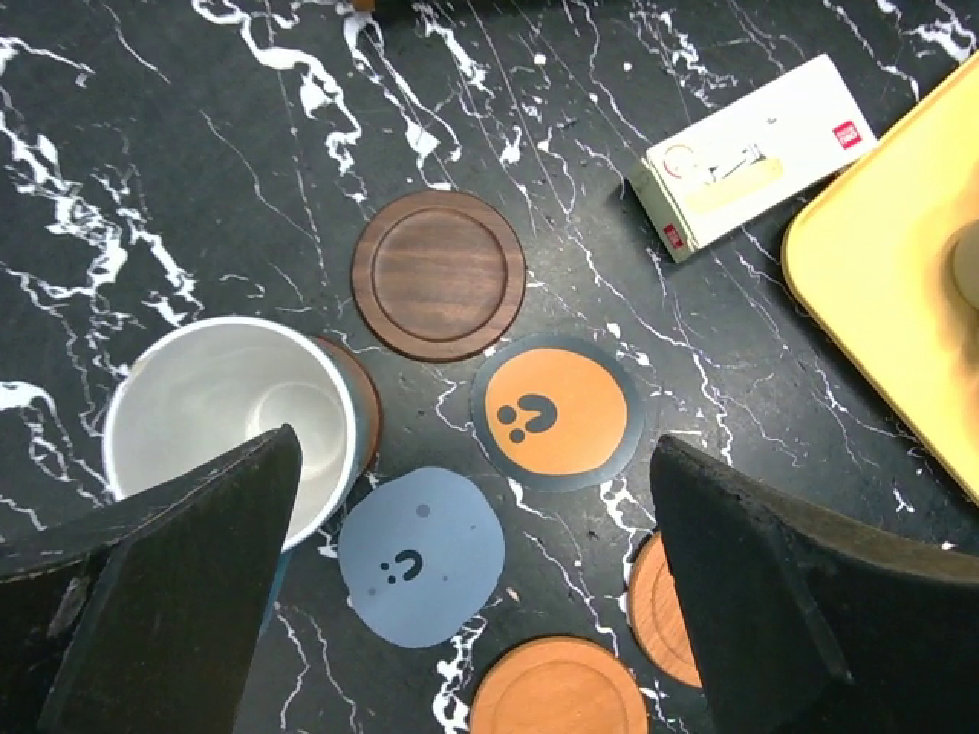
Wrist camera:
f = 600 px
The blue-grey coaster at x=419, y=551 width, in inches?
3 in
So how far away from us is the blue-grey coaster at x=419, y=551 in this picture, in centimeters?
30 cm
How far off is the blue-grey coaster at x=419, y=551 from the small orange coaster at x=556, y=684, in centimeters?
10 cm
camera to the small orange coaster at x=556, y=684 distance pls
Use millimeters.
299 mm
